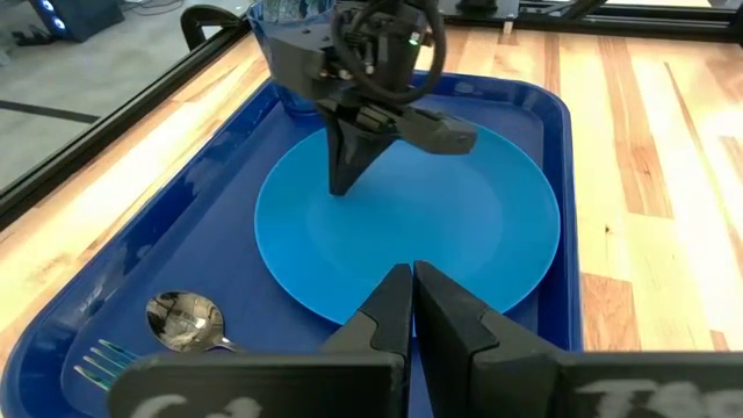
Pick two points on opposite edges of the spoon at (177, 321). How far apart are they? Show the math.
True size ≈ 4.9 cm
Opposite edges: (149, 322), (223, 321)
Apparent size = √((223 − 149)² + (322 − 321)²) = 74 px
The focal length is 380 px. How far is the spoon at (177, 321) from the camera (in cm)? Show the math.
Depth = focal length × true size / apparent size = 380 × 4.9 / 74 = 25.2 cm
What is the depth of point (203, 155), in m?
0.37
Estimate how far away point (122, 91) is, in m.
2.29
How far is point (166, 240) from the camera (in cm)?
32.5
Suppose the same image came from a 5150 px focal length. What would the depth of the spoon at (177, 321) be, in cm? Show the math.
Depth = focal length × true size / apparent size = 5150 × 4.9 / 74 = 341.0 cm
